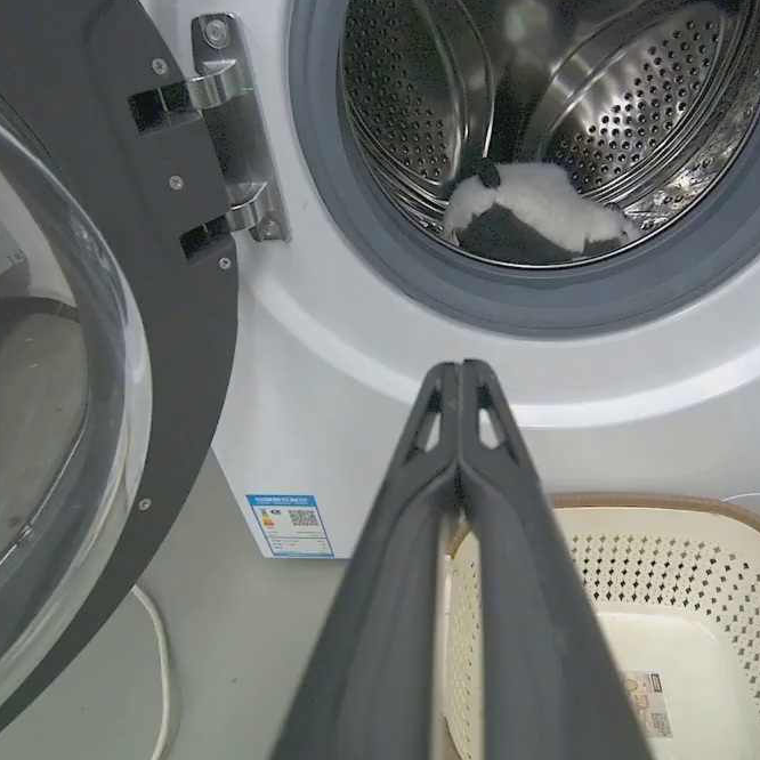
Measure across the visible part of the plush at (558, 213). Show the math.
Actual size ≈ 18.6 cm
Opposite edges: (447, 209), (627, 217)
Size in pixels = sqrt((627 - 447)^2 + (217 - 209)^2) = 180 px
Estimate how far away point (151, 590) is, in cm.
61.7
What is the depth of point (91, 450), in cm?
27.6
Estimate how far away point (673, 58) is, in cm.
64.5
